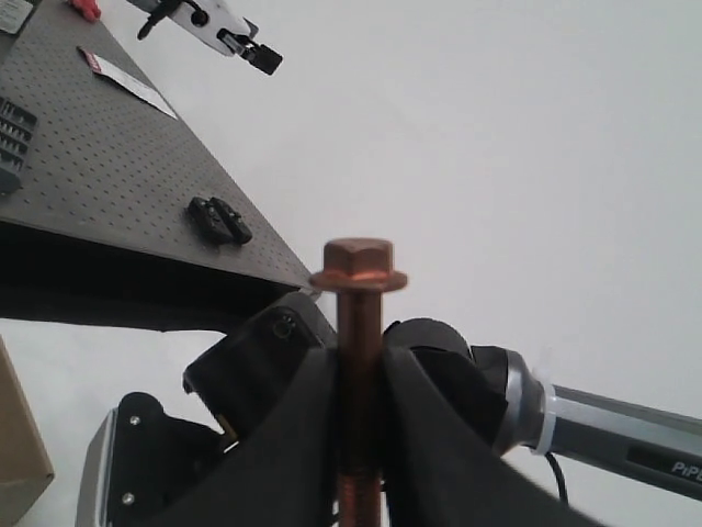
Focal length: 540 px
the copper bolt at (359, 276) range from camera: 10.1 centimeters
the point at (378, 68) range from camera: 96.5 centimeters
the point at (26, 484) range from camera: 32.6 centimeters
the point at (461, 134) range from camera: 86.7 centimeters
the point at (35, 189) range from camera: 58.3 centimeters
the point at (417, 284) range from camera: 86.9 centimeters
